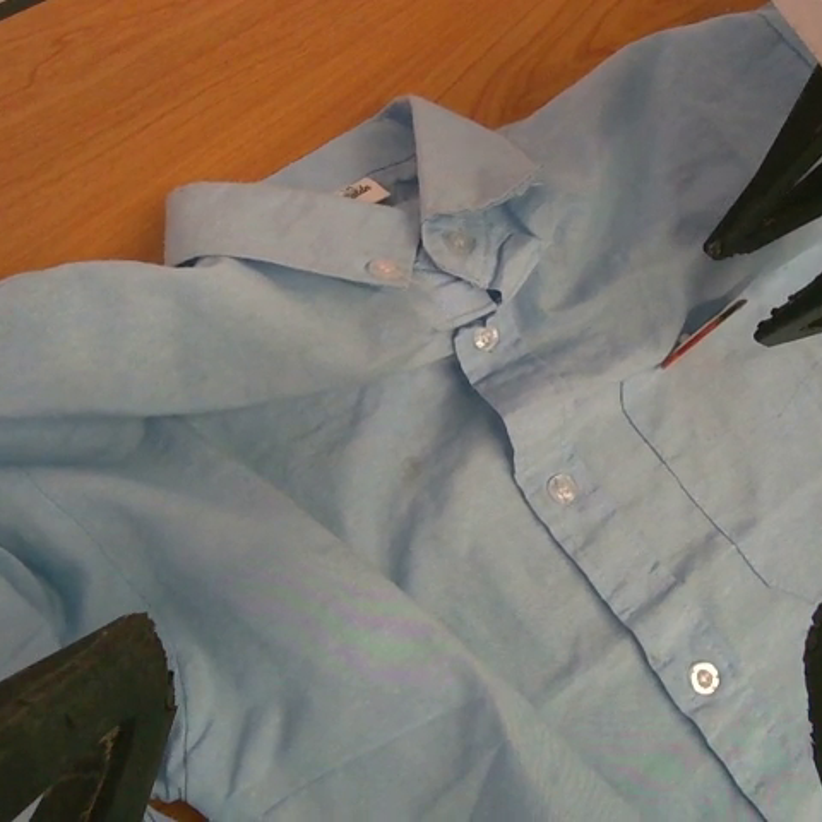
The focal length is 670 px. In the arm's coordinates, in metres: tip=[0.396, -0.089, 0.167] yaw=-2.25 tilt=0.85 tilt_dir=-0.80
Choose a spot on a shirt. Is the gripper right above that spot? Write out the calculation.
Shirt: at (442, 547)
Going straight down, the gripper lands at: (430, 683)
Offset right in the picture ≈ 0.005 m
Offset up in the picture ≈ 0.049 m
Picture right, in the arm's axes = (cos(yaw), sin(yaw)) = (cos(-2.25), sin(-2.25)) = (-0.628, -0.778)
Picture up, in the arm's axes = (-sin(yaw), cos(yaw)) = (0.778, -0.628)
Move = offset right × picture right + offset up × picture up = 0.005 × (-0.628, -0.778) + 0.049 × (0.778, -0.628) = (0.035, -0.035) m
Target = tip + move = (0.396, -0.089) + (0.035, -0.035) = (0.431, -0.124) m
Length of the move = √(0.035² + (-0.035)²) = 0.049 m
Lined up (within 0.02 m)? 0.049 ≥ 0.02, so no
